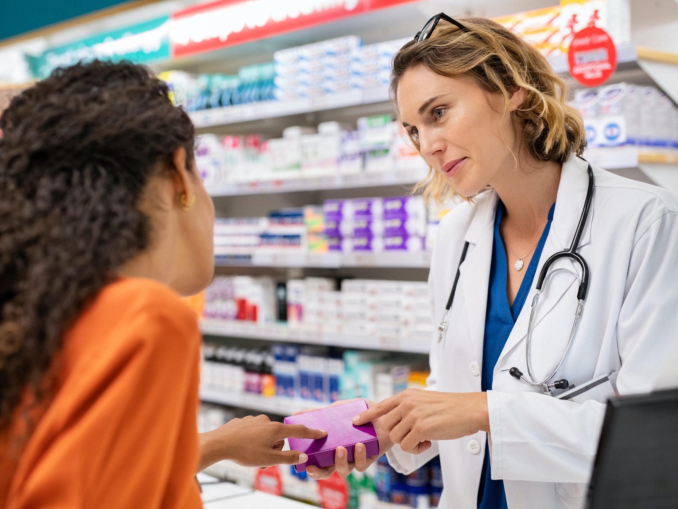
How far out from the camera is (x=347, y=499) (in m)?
3.47

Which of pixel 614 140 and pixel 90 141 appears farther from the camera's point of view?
pixel 614 140

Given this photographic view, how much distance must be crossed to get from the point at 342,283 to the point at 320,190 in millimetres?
901

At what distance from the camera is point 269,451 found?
1479 millimetres

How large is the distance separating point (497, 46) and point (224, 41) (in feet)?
8.60

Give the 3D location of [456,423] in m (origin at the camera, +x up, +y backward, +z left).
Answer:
(-0.37, -1.43, -0.26)

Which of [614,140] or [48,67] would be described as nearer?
[614,140]

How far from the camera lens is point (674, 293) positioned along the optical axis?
140 cm

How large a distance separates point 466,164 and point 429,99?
19 centimetres

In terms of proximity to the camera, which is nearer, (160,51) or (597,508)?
(597,508)

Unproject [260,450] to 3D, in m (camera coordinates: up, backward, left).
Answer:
(-0.44, -1.47, 0.18)

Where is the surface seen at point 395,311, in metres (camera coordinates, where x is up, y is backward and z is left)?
(-0.28, -3.25, -0.28)

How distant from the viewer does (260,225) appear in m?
3.87

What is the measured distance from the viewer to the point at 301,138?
3641 millimetres

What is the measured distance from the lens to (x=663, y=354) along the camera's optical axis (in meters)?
1.39

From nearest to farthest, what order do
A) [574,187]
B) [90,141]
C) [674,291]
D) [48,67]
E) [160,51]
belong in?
1. [90,141]
2. [674,291]
3. [574,187]
4. [160,51]
5. [48,67]

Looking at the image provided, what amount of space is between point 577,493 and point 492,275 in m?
0.59

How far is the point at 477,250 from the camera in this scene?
184 centimetres

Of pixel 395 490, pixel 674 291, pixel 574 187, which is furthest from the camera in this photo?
pixel 395 490

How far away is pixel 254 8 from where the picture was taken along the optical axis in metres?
3.80

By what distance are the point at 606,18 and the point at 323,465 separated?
200 cm

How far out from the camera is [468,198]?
6.36 feet

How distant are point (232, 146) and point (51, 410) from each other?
340 cm
